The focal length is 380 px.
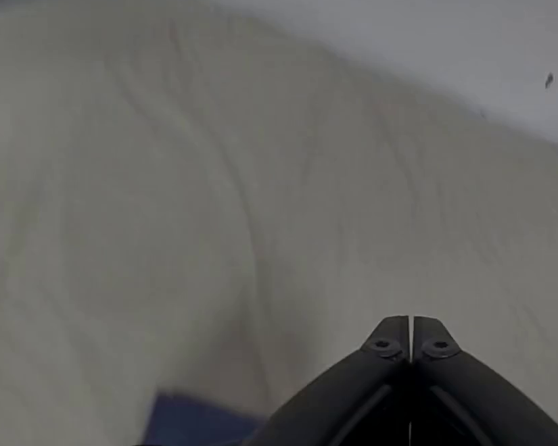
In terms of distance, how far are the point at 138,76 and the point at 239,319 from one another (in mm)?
447

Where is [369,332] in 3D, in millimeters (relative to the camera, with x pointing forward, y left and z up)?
(376, -85, -112)

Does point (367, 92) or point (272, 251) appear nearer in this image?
point (272, 251)

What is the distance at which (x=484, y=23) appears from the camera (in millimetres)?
859

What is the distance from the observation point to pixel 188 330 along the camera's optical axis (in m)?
0.341

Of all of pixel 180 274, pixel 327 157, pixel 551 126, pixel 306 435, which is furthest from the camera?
pixel 551 126

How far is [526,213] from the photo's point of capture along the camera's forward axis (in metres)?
0.598

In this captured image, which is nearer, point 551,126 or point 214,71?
point 214,71

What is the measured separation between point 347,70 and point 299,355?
75.6 cm

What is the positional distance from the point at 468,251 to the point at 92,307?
1.511ft

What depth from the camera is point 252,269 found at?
1.316 feet

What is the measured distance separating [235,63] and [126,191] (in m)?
0.421

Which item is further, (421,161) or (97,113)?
(421,161)

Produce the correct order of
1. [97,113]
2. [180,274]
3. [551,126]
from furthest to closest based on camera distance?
[551,126] > [97,113] > [180,274]

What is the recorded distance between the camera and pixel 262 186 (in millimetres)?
490

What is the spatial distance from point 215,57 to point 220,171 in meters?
0.359

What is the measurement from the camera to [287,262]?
0.417 metres

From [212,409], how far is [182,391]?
0.027 meters

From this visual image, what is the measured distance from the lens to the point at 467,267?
46.9 cm

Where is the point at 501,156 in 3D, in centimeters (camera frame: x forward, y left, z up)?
(76.5, -50.3, 14.4)

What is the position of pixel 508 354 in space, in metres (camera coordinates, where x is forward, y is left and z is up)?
(0.378, -0.249, -0.165)

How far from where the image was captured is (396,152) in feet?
2.119

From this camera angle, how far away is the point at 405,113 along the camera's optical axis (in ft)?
2.585
